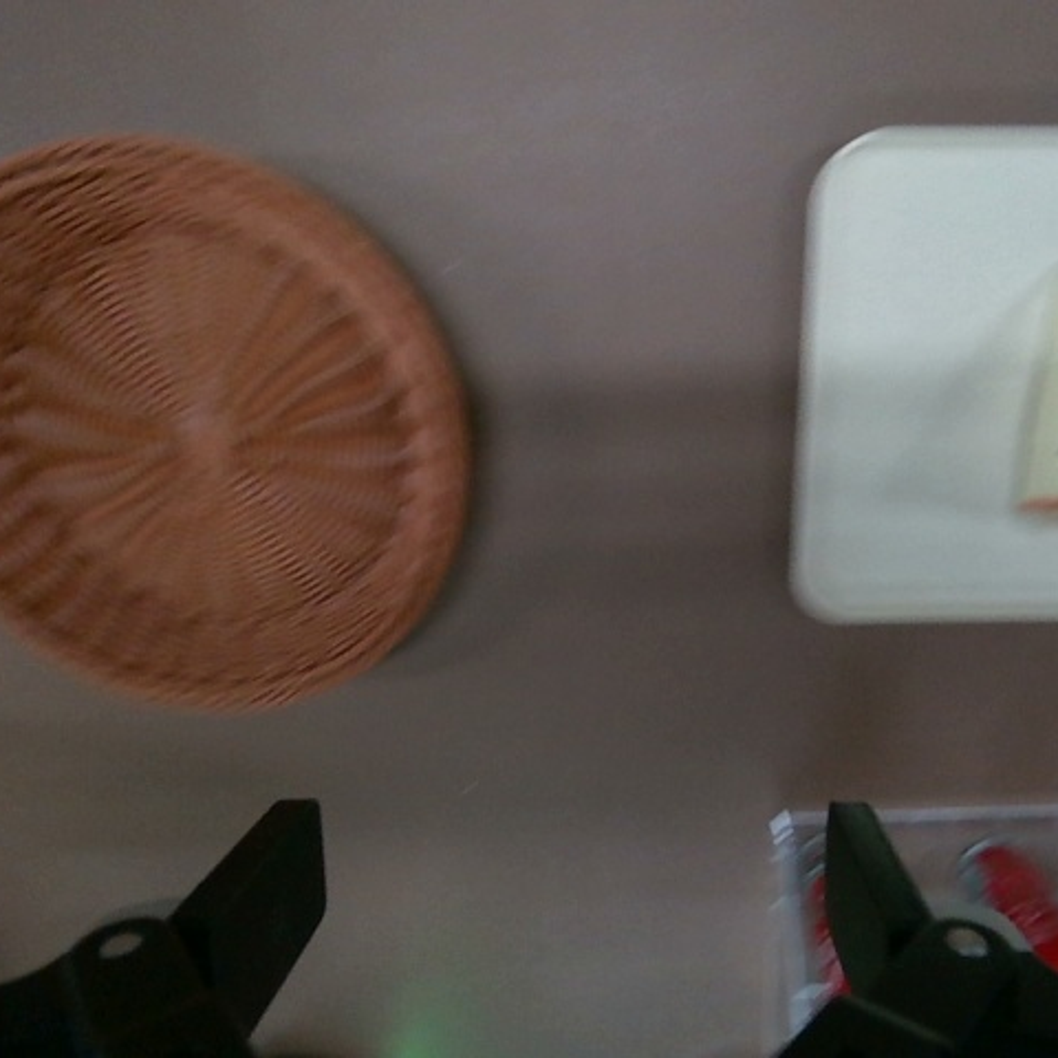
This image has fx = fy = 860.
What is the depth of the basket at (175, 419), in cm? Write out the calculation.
True size ≈ 28.8 cm
Edge pixels: (203, 150), (203, 706)
Size in pixels = 706 − 150 = 556 px
Depth = focal length × true size ÷ size in pixels = 860 × 28.8 ÷ 556 = 44.5 cm
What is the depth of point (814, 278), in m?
0.450
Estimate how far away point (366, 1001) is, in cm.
62.6
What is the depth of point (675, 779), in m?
0.561
